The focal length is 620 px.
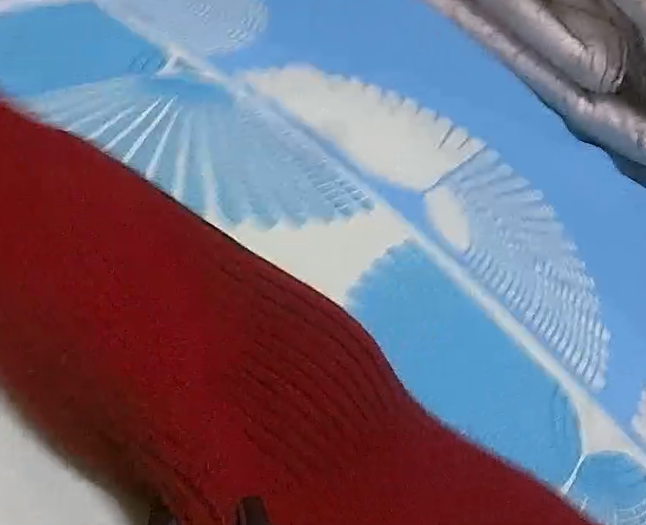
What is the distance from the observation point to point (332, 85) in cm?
40.6

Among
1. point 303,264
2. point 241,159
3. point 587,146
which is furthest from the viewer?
point 587,146

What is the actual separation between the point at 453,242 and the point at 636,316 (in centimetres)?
13.8

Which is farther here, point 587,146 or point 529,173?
point 587,146

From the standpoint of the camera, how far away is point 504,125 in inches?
19.02

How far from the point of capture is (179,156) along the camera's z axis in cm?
28.5

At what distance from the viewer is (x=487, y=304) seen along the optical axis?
291 millimetres

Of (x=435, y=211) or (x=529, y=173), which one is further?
(x=529, y=173)

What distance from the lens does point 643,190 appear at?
21.20 inches

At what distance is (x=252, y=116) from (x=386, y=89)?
13.8 centimetres

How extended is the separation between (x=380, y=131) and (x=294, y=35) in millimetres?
127

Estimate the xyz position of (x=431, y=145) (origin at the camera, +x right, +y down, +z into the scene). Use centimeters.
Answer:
(7.1, -7.6, 39.5)

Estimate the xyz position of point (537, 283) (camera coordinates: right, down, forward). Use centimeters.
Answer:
(11.6, 0.8, 32.5)

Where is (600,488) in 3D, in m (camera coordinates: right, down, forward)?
(0.121, 0.089, 0.234)

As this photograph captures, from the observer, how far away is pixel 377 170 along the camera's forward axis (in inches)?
13.47

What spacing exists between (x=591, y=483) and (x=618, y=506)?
17 millimetres

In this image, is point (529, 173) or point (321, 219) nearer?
point (321, 219)

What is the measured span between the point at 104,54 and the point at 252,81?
8.9 centimetres

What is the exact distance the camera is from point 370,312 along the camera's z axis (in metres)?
0.253

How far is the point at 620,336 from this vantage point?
0.326 metres

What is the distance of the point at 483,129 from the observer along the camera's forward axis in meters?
0.454

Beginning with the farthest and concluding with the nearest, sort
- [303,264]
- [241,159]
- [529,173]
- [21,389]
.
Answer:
[529,173] → [241,159] → [303,264] → [21,389]

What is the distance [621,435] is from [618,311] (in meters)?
0.101
